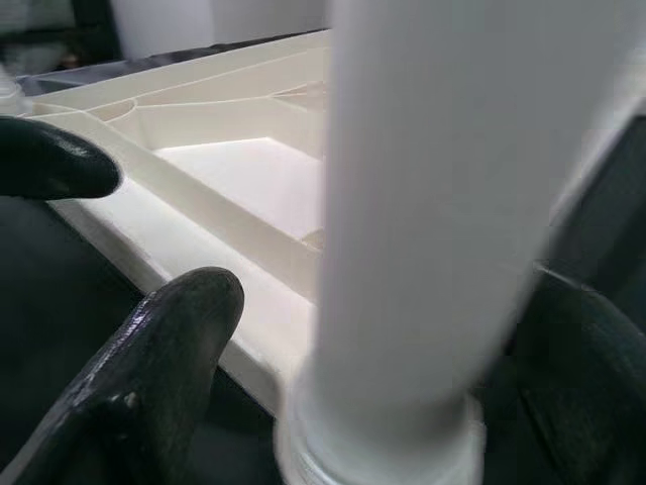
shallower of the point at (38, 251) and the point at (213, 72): the point at (38, 251)
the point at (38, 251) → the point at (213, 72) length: 23.7 centimetres
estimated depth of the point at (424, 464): 7.1 centimetres
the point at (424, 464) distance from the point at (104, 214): 16.9 centimetres
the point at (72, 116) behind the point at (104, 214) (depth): 6.9 centimetres
